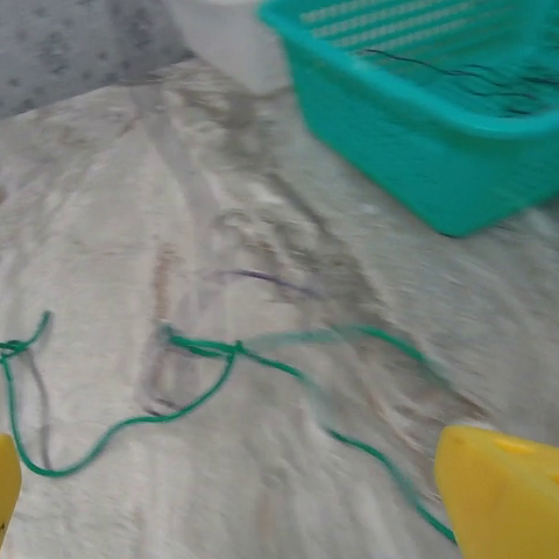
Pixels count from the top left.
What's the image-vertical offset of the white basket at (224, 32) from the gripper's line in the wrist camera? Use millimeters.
up: 102 millimeters

